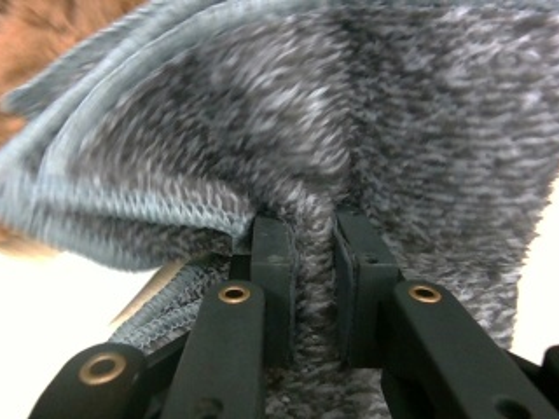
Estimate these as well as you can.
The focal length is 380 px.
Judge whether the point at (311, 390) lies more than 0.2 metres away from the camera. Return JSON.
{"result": false}
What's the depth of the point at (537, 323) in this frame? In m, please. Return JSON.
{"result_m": 0.190}
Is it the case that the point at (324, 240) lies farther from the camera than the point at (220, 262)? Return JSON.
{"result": false}
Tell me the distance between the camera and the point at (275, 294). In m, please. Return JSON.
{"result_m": 0.077}
